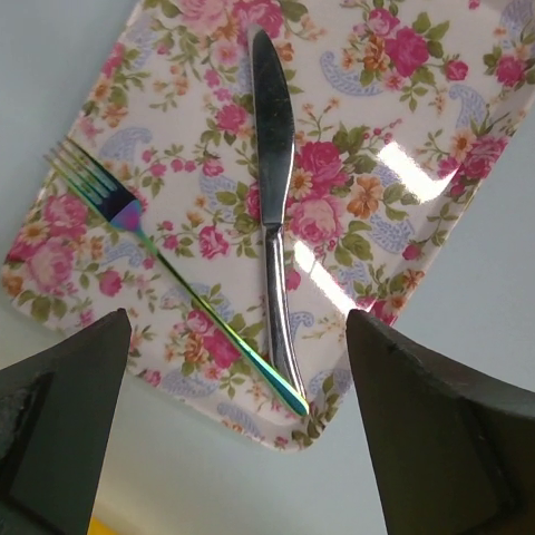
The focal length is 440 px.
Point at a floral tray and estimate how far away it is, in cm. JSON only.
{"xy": [414, 91], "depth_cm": 25.1}
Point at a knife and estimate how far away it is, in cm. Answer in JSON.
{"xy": [273, 106], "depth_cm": 24.7}
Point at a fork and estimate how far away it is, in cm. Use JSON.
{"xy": [87, 177], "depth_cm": 25.5}
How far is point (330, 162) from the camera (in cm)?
25.5
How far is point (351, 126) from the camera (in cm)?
25.3
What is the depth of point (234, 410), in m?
0.271
